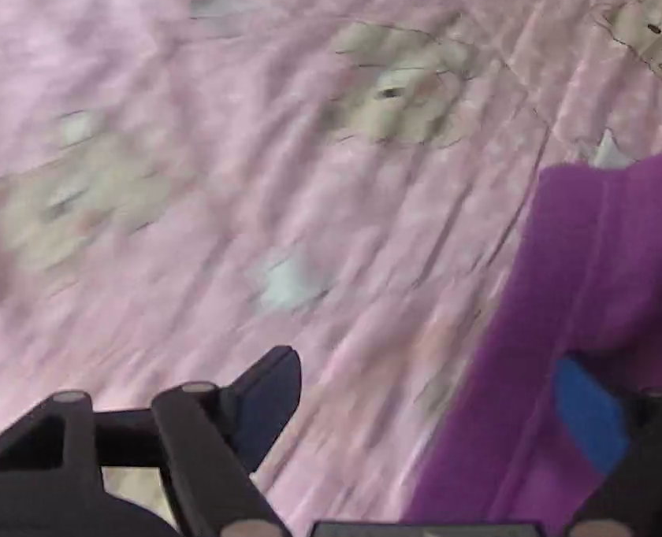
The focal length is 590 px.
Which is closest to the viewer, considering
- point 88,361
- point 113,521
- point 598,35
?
point 113,521

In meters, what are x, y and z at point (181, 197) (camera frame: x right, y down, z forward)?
(-0.052, -0.024, 0.201)

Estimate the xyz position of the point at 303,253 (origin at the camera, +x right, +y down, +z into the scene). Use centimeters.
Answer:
(-0.9, -0.5, 19.8)

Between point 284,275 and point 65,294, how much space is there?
77 millimetres

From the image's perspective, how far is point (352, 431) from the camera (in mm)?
185

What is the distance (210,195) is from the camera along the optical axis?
0.201 meters

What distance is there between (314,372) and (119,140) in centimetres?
10.8

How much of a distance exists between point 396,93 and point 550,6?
88mm

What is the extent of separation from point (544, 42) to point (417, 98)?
0.066 meters

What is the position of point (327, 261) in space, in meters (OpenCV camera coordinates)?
(-0.001, -0.002, 0.197)

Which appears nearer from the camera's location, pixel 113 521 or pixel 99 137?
pixel 113 521

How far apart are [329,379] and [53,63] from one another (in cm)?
16.4

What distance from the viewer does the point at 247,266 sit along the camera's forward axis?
196 millimetres

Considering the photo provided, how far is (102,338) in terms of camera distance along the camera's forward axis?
18.7cm

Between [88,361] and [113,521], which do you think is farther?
[88,361]

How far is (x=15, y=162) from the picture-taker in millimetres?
201

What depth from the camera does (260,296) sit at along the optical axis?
0.194 m

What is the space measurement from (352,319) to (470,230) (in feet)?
0.170

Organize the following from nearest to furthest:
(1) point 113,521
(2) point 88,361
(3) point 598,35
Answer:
(1) point 113,521
(2) point 88,361
(3) point 598,35

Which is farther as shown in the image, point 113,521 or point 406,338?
point 406,338

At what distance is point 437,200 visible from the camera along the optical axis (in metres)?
0.205

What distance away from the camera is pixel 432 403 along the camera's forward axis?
7.39 inches

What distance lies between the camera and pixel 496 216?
0.204m
